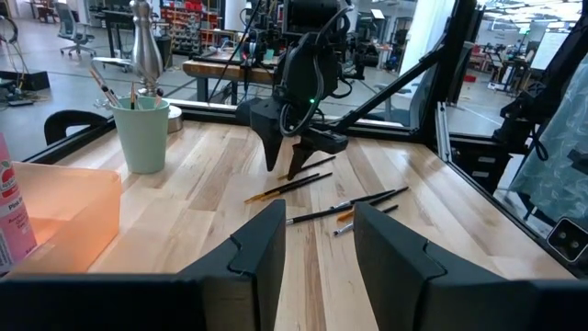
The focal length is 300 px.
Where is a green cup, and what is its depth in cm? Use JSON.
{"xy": [141, 123], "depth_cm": 43.4}
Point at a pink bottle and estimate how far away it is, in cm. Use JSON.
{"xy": [16, 235], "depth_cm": 26.0}
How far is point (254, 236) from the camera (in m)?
0.08
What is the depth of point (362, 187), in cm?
52.3
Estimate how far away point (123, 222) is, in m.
0.37
